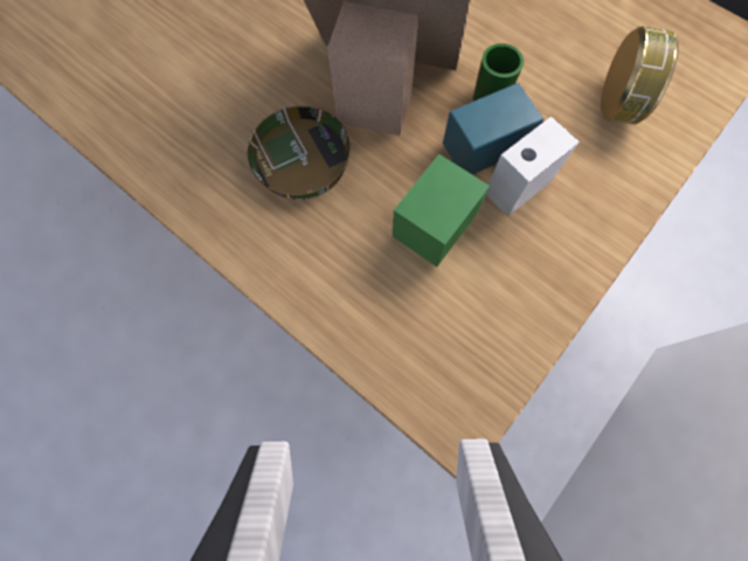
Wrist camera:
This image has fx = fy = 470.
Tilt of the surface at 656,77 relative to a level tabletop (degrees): 42°
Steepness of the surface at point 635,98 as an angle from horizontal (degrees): 70°
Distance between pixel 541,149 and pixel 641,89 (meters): 0.117 m
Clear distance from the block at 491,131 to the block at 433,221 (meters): 0.026 m
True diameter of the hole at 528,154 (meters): 0.014 m
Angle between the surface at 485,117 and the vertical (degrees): 90°
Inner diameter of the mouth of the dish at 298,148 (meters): 0.100 m
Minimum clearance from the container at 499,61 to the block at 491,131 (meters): 0.007 m
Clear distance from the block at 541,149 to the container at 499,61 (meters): 0.061 m
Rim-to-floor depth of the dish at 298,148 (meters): 0.016 m
